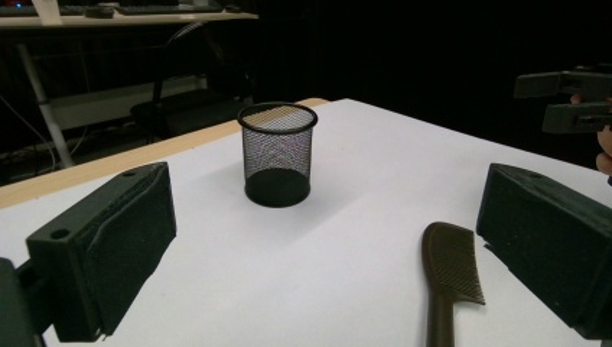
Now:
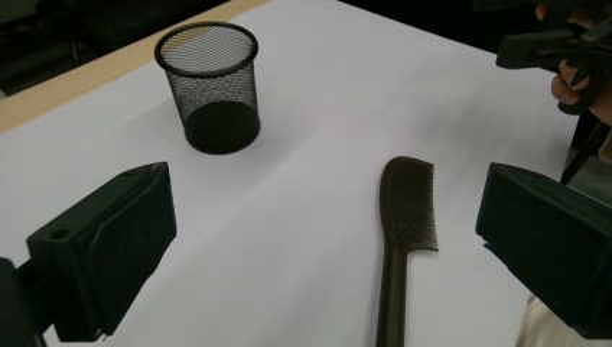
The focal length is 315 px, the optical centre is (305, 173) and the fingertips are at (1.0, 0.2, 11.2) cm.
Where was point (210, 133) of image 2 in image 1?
[268, 186]
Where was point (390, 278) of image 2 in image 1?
[436, 320]
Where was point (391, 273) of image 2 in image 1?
[437, 315]
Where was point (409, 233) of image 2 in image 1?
[453, 285]
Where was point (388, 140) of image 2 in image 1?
[429, 209]
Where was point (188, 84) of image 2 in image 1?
[258, 139]
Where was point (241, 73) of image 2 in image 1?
[302, 135]
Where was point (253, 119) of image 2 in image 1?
[306, 179]
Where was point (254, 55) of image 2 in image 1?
[314, 124]
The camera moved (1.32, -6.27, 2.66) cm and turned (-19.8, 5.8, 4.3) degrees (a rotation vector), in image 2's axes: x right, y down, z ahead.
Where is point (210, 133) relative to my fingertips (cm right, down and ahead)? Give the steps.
In image 1: (268, 186)
Lens distortion: small
Corrected for the turn = (268, 186) rotated by (19.8, -5.8, -4.3) degrees = (229, 78)
Shift in y = 78 - 133 = -55 px
Pixels from centre = 78 - 173 = -95 px
Depth = (focal length * move down - pixels from centre * move ahead) / shift = (315 * (-6.27) - (-95) * 2.66) / (-55) = (-1975.05 - (-252.7)) / (-55) = -1722.35 / (-55) = 31.3 cm
Right of the camera = (x - centre x) * depth / focal length = (210 - 305) * 31.3 / 315 = -9.4 cm
Down from the camera = (y - centre y) * depth / focal length = (133 - 173) * 31.3 / 315 = -4.0 cm
Offset = (right, down, depth) - fingertips = (-9.4, -4.0, 31.3) - (1.0, 0.2, 11.2) = (-10.4, -4.2, 20.1) cm
Between the fingers? no
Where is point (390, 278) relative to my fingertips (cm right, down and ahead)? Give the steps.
In image 1: (436, 320)
Lens distortion: small
Corrected for the turn = (436, 320) rotated by (19.8, -5.8, -4.3) degrees = (396, 191)
Shift in y = 191 - 278 = -87 px
Pixels from centre = 191 - 173 = 18 px
Depth = (focal length * move down - pixels from centre * move ahead) / shift = (315 * (-6.27) - 18 * 2.66) / (-87) = (-1975.05 - 47.88) / (-87) = -2022.93 / (-87) = 23.3 cm
Right of the camera = (x - centre x) * depth / focal length = (390 - 305) * 23.3 / 315 = 6.3 cm
Down from the camera = (y - centre y) * depth / focal length = (278 - 173) * 23.3 / 315 = 7.8 cm
Offset = (right, down, depth) - fingertips = (6.3, 7.8, 23.3) - (1.0, 0.2, 11.2) = (5.3, 7.6, 12.1) cm
Between the fingers? no
